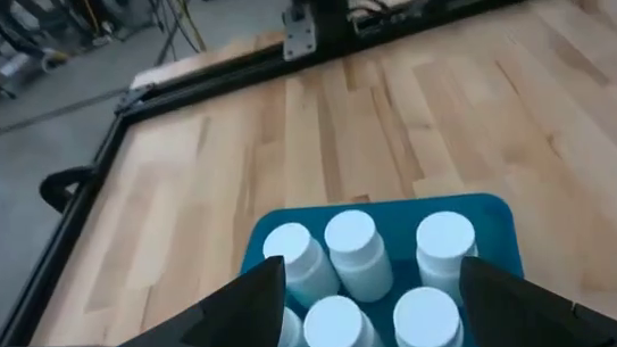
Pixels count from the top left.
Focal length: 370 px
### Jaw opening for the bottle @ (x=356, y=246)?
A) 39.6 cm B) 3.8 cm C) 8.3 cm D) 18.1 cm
B) 3.8 cm

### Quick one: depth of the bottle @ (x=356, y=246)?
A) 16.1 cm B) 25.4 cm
B) 25.4 cm

